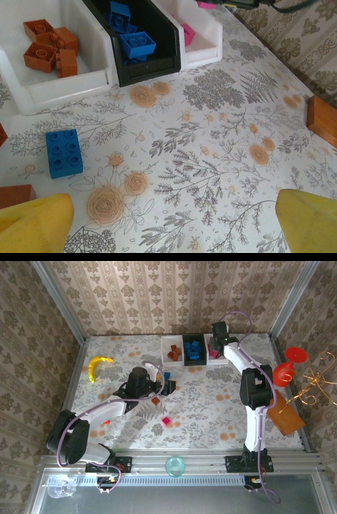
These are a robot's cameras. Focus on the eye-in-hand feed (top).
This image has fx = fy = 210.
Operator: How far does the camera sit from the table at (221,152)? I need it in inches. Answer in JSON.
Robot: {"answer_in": 12.8}
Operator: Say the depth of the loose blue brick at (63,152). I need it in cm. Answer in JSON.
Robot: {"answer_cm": 21.8}
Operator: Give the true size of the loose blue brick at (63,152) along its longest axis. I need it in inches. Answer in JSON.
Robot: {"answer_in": 2.0}
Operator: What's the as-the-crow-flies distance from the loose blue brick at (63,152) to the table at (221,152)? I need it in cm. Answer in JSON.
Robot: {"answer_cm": 22.3}
